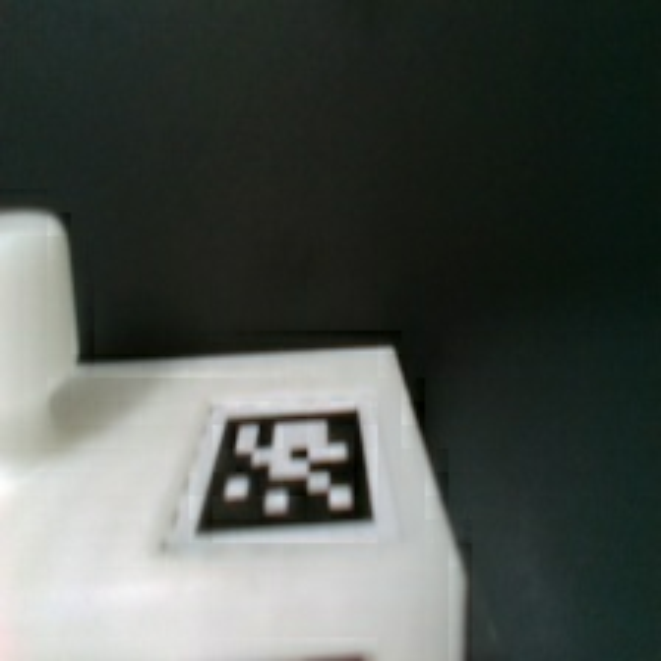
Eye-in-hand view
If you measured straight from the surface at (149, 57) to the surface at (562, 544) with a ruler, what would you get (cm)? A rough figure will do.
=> I'd say 10 centimeters.
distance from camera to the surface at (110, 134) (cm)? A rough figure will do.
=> Close to 8 centimeters.
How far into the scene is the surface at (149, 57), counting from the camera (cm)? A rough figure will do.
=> It's about 8 centimeters away.
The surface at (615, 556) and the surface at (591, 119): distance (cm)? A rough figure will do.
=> Approximately 5 centimeters.
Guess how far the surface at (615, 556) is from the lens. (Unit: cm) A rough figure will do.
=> About 10 centimeters.
